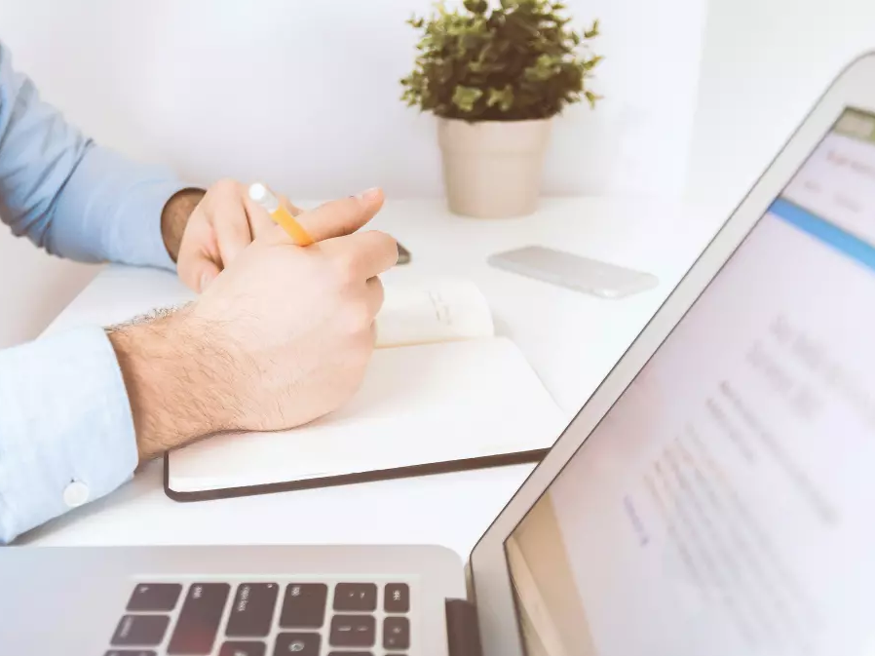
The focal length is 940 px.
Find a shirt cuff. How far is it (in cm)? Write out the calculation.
Position in the image: (57, 423)
Endpoints: (55, 517), (59, 333)
Size in pixels = √((59 - 55)² + (517 - 333)²) = 184 px
Physical size ≈ 8.1 cm
Distance from the camera = focal length × physical size / size in pixels = 940 × 8.1 / 184 = 41.4 cm
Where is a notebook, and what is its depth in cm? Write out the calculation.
Position in the image: (396, 409)
Endpoints: (168, 490), (525, 361)
Size in pixels = √((525 - 168)² + (490 - 361)²) = 380 px
Physical size ≈ 18.8 cm
Distance from the camera = focal length × physical size / size in pixels = 940 × 18.8 / 380 = 46.5 cm
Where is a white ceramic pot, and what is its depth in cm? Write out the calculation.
Position in the image: (493, 165)
Endpoints: (442, 173), (543, 157)
Size in pixels = √((543 - 442)² + (173 - 157)²) = 102 px
Physical size ≈ 8.7 cm
Distance from the camera = focal length × physical size / size in pixels = 940 × 8.7 / 102 = 80.2 cm
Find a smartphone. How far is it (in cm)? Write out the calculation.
Position in the image: (574, 272)
Endpoints: (488, 256), (657, 285)
Size in pixels = √((657 - 488)² + (285 - 256)²) = 171 px
Physical size ≈ 12.0 cm
Distance from the camera = focal length × physical size / size in pixels = 940 × 12.0 / 171 = 66.0 cm
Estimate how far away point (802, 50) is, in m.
0.668
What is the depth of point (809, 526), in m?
0.251
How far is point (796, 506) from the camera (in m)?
0.256
